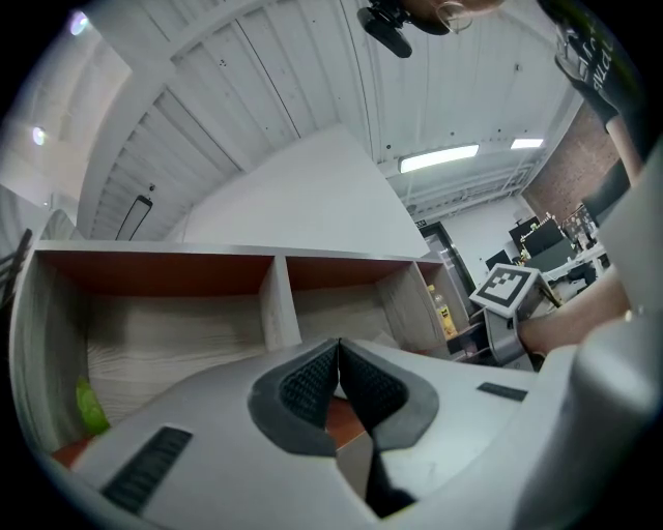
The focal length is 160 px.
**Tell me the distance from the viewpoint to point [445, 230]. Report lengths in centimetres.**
312.7 cm

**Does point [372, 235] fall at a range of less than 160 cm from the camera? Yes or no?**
yes

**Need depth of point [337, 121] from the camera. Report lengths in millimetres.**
1220 mm

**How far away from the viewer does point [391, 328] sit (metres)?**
0.385 m

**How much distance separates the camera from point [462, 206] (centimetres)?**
281.0 cm

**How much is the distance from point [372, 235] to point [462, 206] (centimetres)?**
359.4 cm

